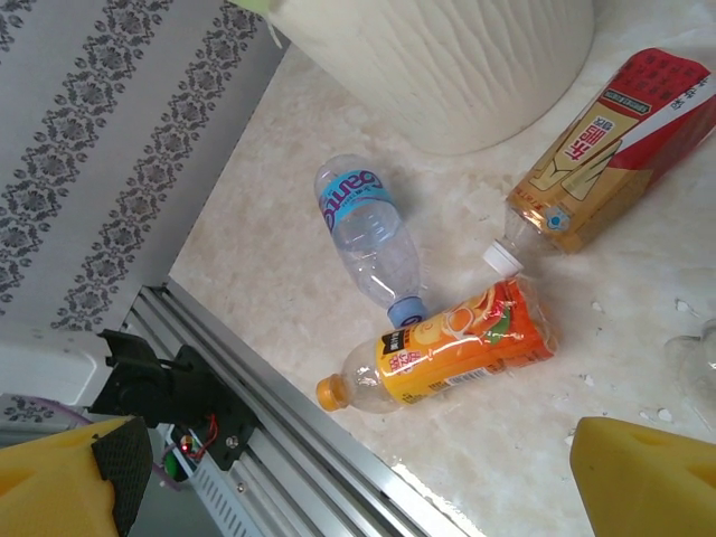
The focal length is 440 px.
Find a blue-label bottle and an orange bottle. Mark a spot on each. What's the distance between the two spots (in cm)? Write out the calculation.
Blue-label bottle: at (364, 228), depth ≈ 40.4 cm
Orange bottle: at (452, 348), depth ≈ 31.6 cm
Gap across the image ≈ 11.3 cm
Depth gap = 40.4 - 31.6 = 8.8 cm
Straight-line distance = √(gap across the image² + depth gap²) = √(11.3² + 8.8²) = 14.3 cm
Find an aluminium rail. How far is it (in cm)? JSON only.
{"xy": [303, 446], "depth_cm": 45.0}
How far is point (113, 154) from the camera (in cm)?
68.2
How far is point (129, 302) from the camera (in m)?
0.770
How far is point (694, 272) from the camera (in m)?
0.292
